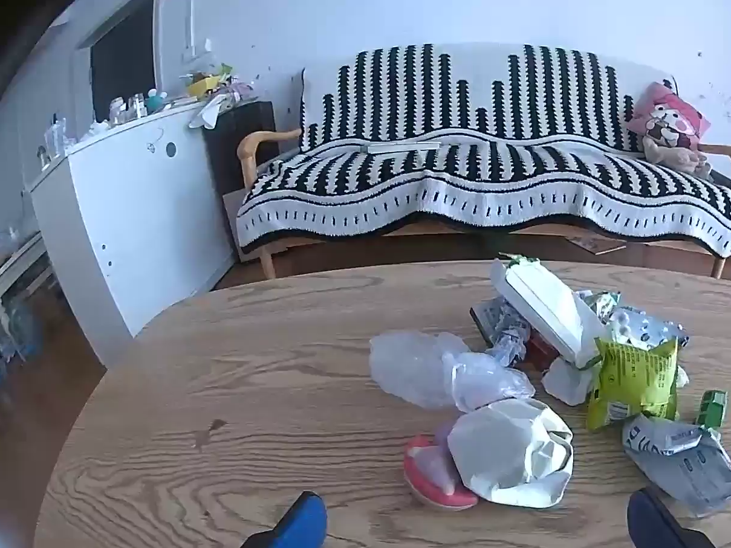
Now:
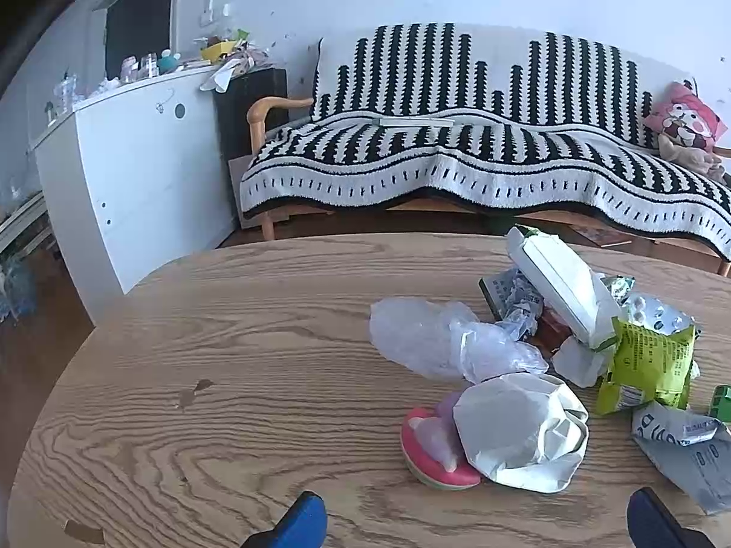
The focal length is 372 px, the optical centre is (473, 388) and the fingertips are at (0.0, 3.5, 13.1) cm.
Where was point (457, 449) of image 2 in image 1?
[453, 473]
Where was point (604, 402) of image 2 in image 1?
[594, 418]
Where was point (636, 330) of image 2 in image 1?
[618, 348]
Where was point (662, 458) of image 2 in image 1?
[651, 467]
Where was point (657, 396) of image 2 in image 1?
[643, 409]
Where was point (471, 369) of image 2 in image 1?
[462, 399]
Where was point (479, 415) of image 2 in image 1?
[472, 441]
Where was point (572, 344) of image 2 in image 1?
[560, 364]
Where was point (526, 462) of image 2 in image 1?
[517, 482]
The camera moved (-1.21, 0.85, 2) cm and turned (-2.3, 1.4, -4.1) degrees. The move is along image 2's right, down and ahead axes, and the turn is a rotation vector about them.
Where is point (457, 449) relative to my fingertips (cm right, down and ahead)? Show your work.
In image 1: (453, 473)
Lens distortion: small
With the camera's turn undone = (453, 473) rotated by (2.3, -1.4, 4.1) degrees = (439, 456)
Parallax in x = 439 - 457 = -18 px
Pixels from centre = 439 - 473 = -34 px
Depth = (focal length × move right - pixels from centre × move ahead) / parallax = (372 × (-1.21) - (-34) × 2) / (-18) = (-450.12 - (-68)) / (-18) = -382.12 / (-18) = 21.2 cm
Right of the camera = (x - centre x) × depth / focal length = (457 - 473) × 21.2 / 372 = -0.9 cm
Down from the camera = (y - centre y) × depth / focal length = (449 - 388) × 21.2 / 372 = 3.5 cm
From the fingertips = (right, down, depth) - fingertips = (-0.9, 3.5, 21.2) - (0.0, 3.5, 13.1) = (-0.9, 0.0, 8.1) cm
Would the fingertips close on that exact spot? no
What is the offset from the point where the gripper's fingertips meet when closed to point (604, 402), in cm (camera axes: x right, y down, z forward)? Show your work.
In image 1: (594, 418)
Lens distortion: too large to triangulate
Estimated depth ≈ 27.5 cm
Right of the camera ≈ 10.2 cm
Down from the camera ≈ 1.1 cm
From the fingertips = (right, down, depth) - fingertips = (10.2, 1.1, 27.5) - (0.0, 3.5, 13.1) = (10.2, -2.4, 14.4) cm
Would the fingertips close on that exact spot? no
